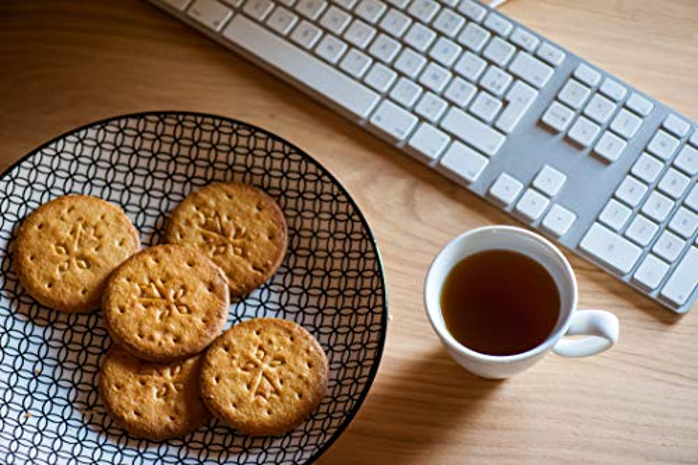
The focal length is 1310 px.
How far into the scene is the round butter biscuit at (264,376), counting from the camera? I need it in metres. approximately 0.689 m
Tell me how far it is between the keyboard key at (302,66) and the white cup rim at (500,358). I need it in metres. approximately 0.229 m
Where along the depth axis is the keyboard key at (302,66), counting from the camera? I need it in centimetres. approximately 77.5 cm
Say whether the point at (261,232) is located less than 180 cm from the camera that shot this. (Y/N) Y
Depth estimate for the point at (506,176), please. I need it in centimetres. approximately 74.1 cm
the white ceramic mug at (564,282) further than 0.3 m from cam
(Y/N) Y
